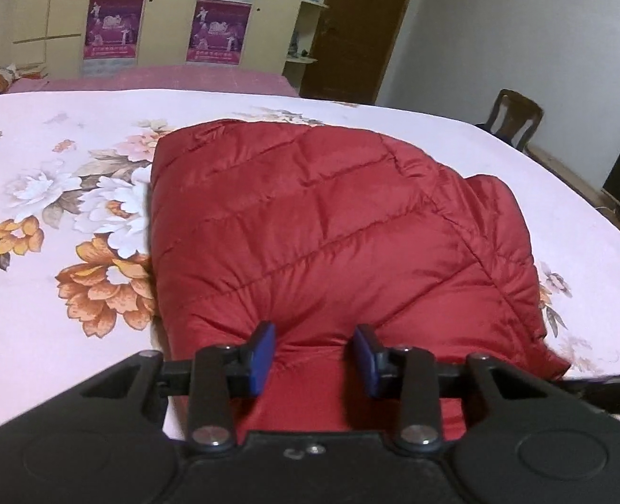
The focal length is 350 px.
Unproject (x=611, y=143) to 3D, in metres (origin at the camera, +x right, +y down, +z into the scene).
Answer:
(1.810, -0.658, 1.470)

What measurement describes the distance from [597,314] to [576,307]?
51 mm

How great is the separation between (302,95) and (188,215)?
10.219 ft

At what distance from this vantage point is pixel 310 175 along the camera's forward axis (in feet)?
0.60

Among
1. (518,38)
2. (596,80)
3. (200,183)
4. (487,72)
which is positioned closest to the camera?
(200,183)

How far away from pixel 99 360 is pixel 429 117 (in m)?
0.90

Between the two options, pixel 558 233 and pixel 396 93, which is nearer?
pixel 558 233

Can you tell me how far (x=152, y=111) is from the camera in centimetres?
44.9

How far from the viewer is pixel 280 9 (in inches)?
80.39

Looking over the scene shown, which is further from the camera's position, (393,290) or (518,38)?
(518,38)

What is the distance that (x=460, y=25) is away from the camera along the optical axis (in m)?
2.35

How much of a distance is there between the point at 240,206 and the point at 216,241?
0.03m

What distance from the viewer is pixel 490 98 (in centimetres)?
225.6

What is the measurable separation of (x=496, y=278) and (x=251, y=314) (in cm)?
13.1

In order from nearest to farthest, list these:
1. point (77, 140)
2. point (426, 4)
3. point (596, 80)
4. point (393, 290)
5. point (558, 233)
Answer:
point (393, 290) < point (77, 140) < point (558, 233) < point (596, 80) < point (426, 4)

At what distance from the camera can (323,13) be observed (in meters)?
2.52

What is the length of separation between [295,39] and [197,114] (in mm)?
2663

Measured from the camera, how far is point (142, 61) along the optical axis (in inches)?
75.81

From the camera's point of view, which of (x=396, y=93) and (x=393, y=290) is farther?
(x=396, y=93)

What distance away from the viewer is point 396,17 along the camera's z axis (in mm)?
2761

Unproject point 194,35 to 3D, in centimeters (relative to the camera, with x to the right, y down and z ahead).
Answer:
(-78.3, -144.7, 195.5)

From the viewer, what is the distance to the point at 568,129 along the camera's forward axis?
1.73 meters

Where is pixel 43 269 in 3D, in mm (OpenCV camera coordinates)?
(-175, 11, 184)
